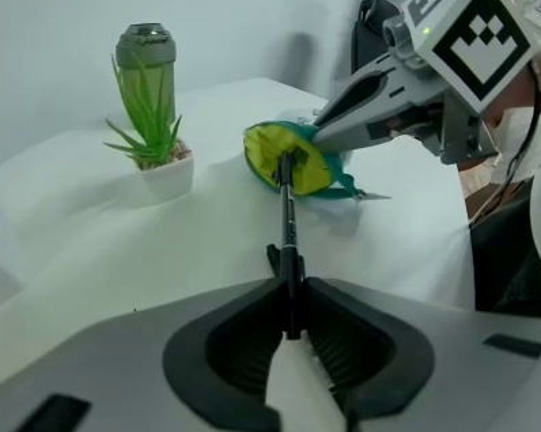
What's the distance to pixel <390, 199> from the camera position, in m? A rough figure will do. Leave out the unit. 0.24
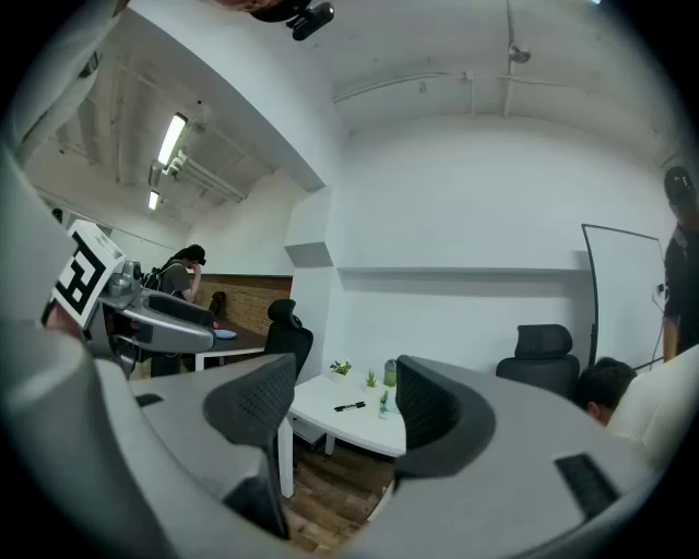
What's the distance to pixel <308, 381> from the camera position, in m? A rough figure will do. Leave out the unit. 0.79
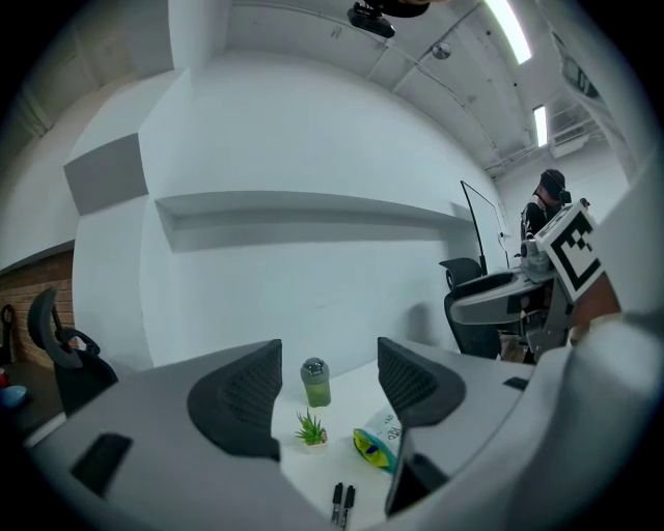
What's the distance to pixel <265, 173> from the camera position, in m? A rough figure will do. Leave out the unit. 0.49
